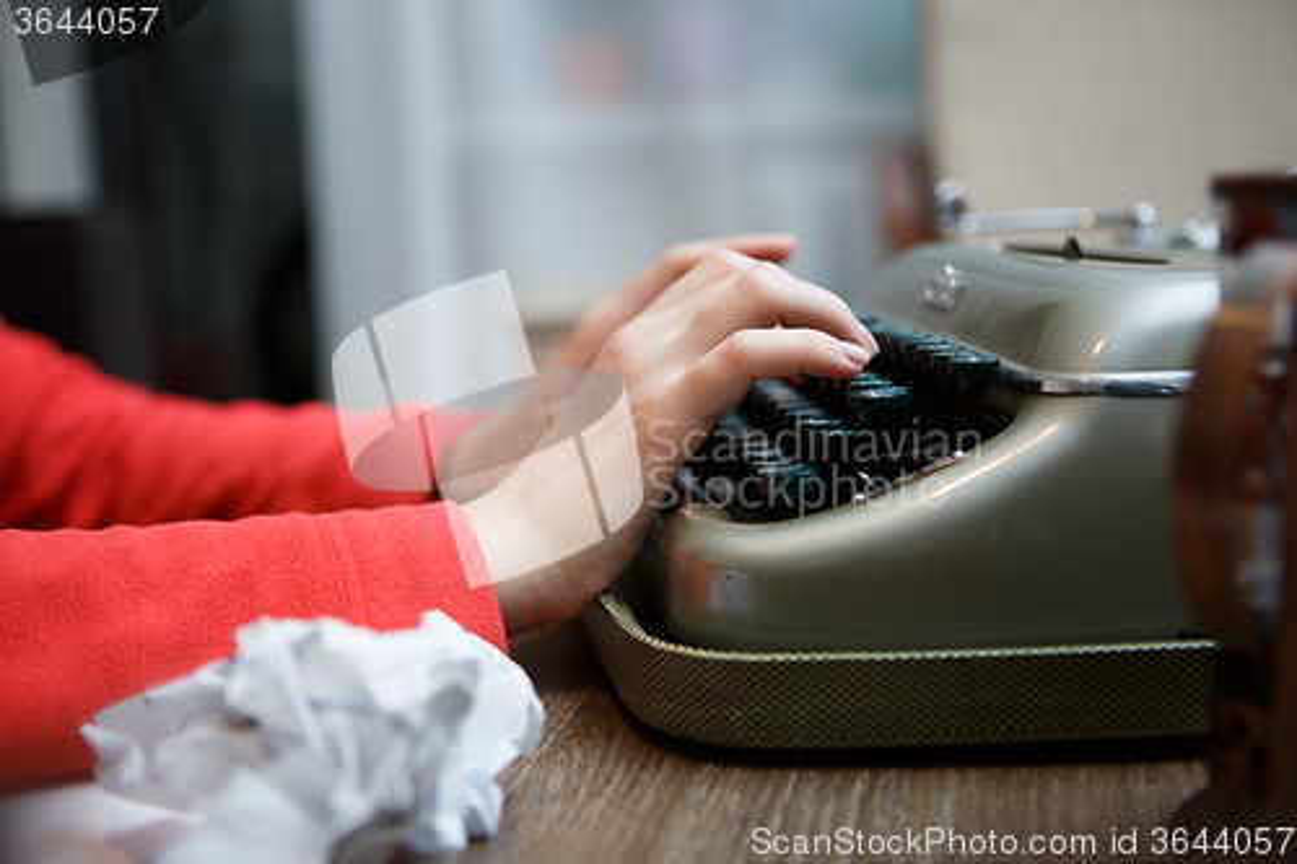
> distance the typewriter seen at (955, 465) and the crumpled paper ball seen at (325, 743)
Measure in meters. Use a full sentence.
A string stretched from the typewriter seen at (955, 465) to the crumpled paper ball seen at (325, 743) would measure 0.265 meters.
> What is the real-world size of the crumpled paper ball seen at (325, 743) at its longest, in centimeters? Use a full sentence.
The longest side of the crumpled paper ball seen at (325, 743) is approximately 14.0 centimeters.
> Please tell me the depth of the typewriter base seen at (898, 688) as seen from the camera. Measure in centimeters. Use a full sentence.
The camera sees the typewriter base seen at (898, 688) at a depth of 52.8 centimeters.
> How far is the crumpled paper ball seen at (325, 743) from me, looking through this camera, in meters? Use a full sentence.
Along the camera's viewing axis, the crumpled paper ball seen at (325, 743) is 0.433 meters out.
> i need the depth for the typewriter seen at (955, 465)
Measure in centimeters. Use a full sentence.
The distance from the camera to the typewriter seen at (955, 465) is 55.7 centimeters.
